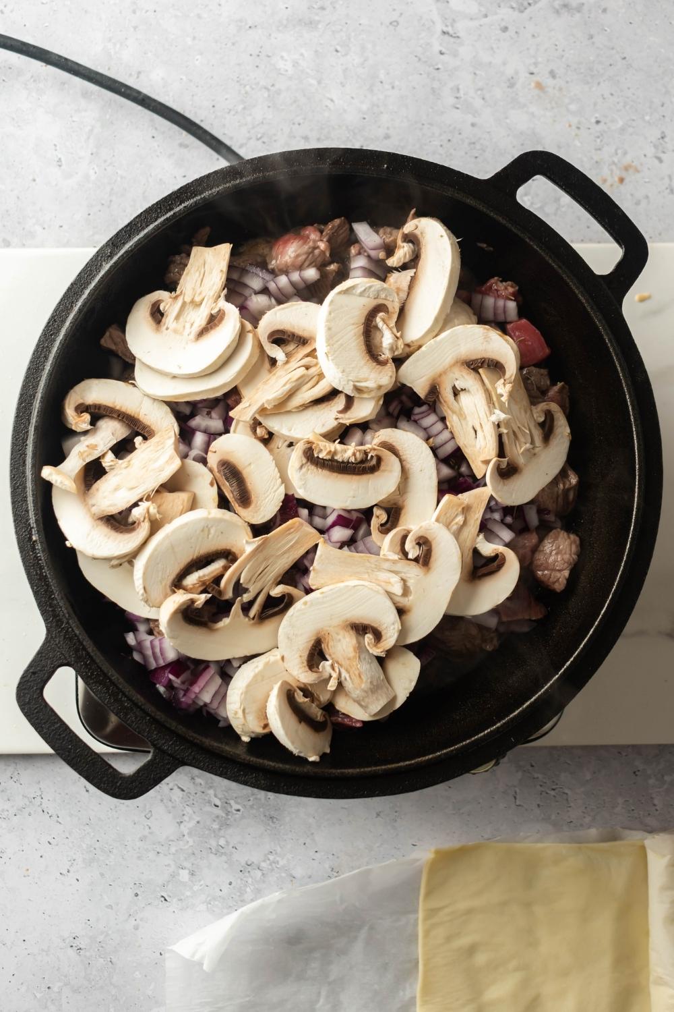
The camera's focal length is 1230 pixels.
So how far is the cast iron skillet at pixel (597, 457) from the browned meat piece at pixel (463, 637)?
Answer:
The browned meat piece at pixel (463, 637) lies at a distance from the cast iron skillet at pixel (597, 457) of about 10.2 cm.
Tell me the distance between the camera and the whole mushroom slice at pixel (465, 384).
Answer:
The depth of the whole mushroom slice at pixel (465, 384) is 52.5 cm.
What is the true 3D distance from the whole mushroom slice at pixel (465, 384) to the long black pan handle at pixel (588, 204)?
Answer:
The Euclidean distance from the whole mushroom slice at pixel (465, 384) to the long black pan handle at pixel (588, 204) measures 9.8 cm.
Give your best guess for how wide the whole mushroom slice at pixel (465, 384) is.
Answer:
The width across the whole mushroom slice at pixel (465, 384) works out to 4.8 cm.
The cast iron skillet at pixel (597, 457) width?
Answer:
The width across the cast iron skillet at pixel (597, 457) works out to 27.5 cm.
